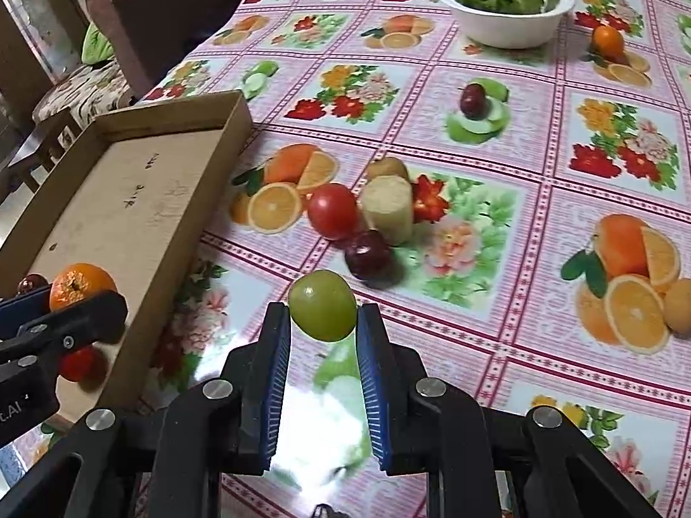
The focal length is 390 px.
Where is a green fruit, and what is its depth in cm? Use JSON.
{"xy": [322, 304], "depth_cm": 11.8}
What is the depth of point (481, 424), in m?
0.066
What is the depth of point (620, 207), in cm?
19.6
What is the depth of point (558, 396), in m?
0.146
